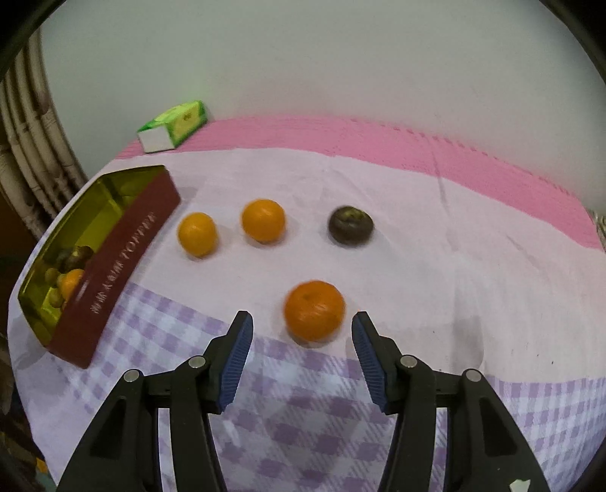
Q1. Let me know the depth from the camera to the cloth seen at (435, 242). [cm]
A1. 18.9 cm

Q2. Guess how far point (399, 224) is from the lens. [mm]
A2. 205 mm

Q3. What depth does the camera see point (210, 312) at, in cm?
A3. 16.1 cm

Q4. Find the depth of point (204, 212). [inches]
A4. 9.1 in

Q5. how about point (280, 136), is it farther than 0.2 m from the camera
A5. Yes

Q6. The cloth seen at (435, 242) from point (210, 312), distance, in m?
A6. 0.201 m

